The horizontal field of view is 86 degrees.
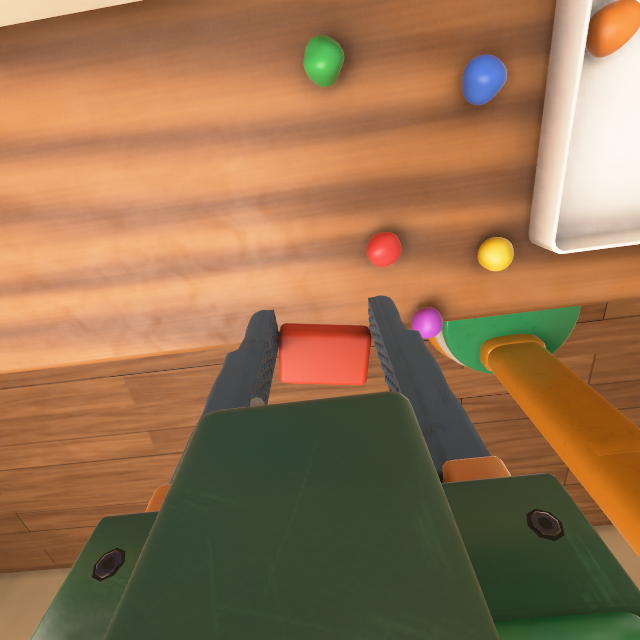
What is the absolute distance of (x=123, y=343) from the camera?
1.059ft

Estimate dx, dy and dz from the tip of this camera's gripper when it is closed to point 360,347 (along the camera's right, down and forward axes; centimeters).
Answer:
(1.8, 1.4, -0.6)

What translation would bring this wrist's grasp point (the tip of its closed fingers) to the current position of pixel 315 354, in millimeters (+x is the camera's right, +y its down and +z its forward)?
(-3, 17, -5)

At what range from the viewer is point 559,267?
28.9 centimetres

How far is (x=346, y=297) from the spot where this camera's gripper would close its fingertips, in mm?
136

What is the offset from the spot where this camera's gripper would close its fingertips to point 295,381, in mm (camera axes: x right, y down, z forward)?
(-13, 31, 2)

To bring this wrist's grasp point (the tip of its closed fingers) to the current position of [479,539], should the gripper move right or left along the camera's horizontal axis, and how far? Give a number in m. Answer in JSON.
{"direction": "right", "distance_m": 0.022}

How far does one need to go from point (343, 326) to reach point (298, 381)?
3.5cm

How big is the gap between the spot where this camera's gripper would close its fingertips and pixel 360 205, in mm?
137

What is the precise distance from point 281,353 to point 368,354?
0.136ft

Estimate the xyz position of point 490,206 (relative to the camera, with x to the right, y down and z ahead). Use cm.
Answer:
(13.3, -8.8, 26.9)

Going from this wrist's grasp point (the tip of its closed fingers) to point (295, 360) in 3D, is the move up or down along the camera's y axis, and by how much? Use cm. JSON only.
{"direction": "down", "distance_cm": 2.0}

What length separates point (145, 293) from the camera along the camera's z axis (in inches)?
11.86

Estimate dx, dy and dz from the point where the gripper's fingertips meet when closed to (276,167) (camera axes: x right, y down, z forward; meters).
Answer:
(-0.034, -0.113, 0.089)

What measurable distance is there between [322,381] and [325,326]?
0.091 ft

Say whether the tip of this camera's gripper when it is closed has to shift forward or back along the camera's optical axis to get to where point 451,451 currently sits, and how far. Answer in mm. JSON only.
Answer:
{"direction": "back", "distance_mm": 92}

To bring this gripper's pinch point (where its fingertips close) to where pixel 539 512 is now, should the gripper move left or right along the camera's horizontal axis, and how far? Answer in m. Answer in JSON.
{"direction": "right", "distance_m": 0.032}

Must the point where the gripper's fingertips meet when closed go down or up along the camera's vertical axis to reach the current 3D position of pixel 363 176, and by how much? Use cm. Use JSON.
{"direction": "up", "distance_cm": 10.7}

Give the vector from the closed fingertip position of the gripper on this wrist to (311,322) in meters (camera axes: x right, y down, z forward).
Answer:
(-0.009, 0.003, 0.144)

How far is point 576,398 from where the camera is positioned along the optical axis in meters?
0.690
